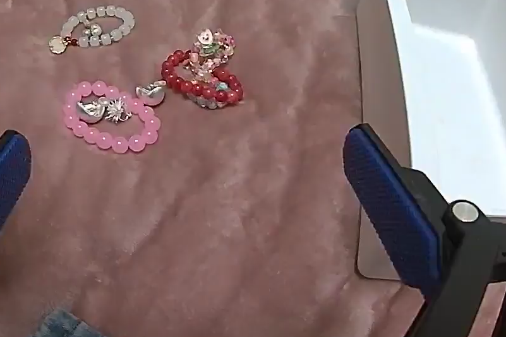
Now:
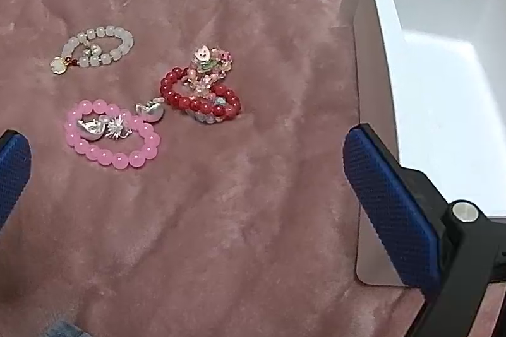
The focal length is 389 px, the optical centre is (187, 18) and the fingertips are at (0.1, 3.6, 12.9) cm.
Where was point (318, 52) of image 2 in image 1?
[321, 40]
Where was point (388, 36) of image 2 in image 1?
[398, 28]
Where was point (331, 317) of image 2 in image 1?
[331, 309]
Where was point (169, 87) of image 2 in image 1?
[170, 70]
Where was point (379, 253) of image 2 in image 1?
[379, 251]
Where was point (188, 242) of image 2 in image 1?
[188, 230]
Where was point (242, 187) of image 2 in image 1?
[243, 175]
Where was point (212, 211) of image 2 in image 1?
[213, 199]
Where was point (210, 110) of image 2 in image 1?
[213, 95]
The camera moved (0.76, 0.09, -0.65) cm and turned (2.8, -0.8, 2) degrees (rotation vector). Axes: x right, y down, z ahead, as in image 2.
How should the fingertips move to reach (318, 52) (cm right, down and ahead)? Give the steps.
Same point in image 1: (321, 40)
Lens distortion: small
Corrected for the turn = (321, 40) rotated by (-2.8, 0.8, -2) degrees = (329, 54)
Parallax in x = 329 - 318 = 11 px
Pixels from centre = 329 - 187 = 142 px
Depth = (focal length * move right - pixels from centre * move ahead) / parallax = (389 * 0.76 - 142 * (-0.65)) / 11 = (295.64 - (-92.3)) / 11 = 387.94 / 11 = 35.3 cm
Right of the camera ≈ 12.4 cm
Down from the camera ≈ 3.2 cm
Offset = (right, down, depth) - fingertips = (12.4, 3.2, 35.3) - (0.1, 3.6, 12.9) = (12.3, -0.4, 22.4) cm
Between the fingers? no
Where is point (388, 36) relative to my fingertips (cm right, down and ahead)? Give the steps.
Same point in image 1: (398, 28)
Lens distortion: too large to triangulate
Depth by eye ≈ 21.1 cm
Right of the camera ≈ 12.0 cm
Down from the camera ≈ 1.1 cm
Offset = (right, down, depth) - fingertips = (12.0, 1.1, 21.1) - (0.1, 3.6, 12.9) = (11.9, -2.5, 8.2) cm
Between the fingers? no
